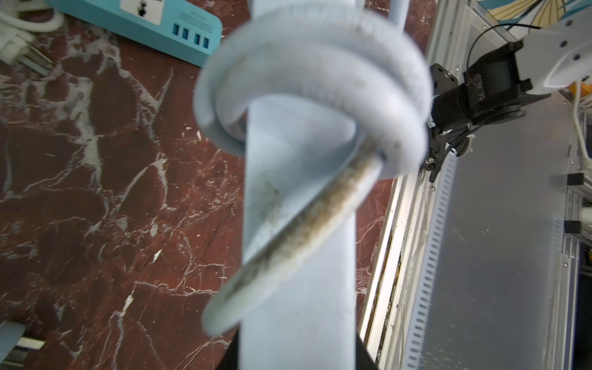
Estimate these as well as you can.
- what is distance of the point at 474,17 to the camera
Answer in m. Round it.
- 0.48 m
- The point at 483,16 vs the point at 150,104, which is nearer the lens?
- the point at 150,104
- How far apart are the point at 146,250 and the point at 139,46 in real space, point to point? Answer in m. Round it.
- 0.23 m
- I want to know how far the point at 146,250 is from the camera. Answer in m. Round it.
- 0.24 m
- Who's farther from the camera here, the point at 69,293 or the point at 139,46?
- the point at 139,46
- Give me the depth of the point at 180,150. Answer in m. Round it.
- 0.26 m
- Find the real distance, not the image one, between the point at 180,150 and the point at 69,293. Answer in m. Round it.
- 0.18 m
